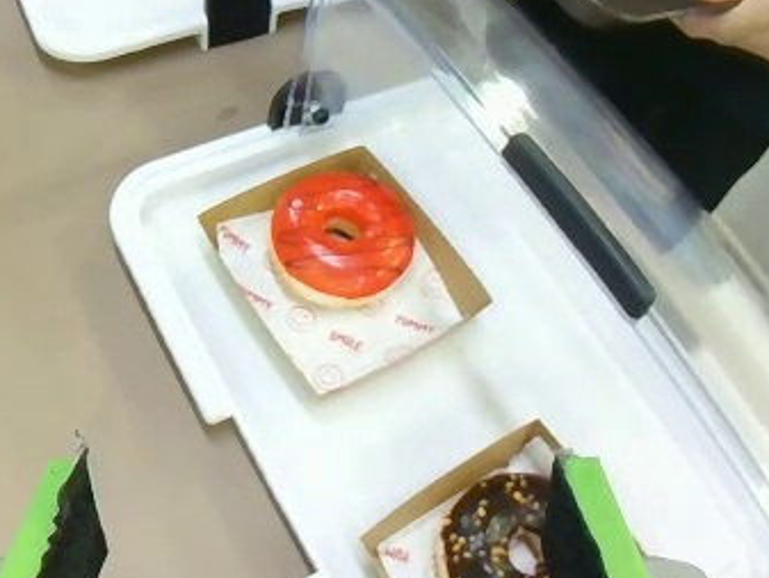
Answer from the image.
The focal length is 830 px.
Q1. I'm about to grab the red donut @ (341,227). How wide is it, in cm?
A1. Close to 8.7 cm.

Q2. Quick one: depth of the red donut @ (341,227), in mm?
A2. 509 mm, roughly.

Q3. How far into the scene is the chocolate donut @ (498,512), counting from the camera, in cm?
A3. Roughly 41.6 cm from the viewpoint.

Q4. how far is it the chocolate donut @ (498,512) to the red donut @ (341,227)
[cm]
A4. I'd say 19.6 cm.

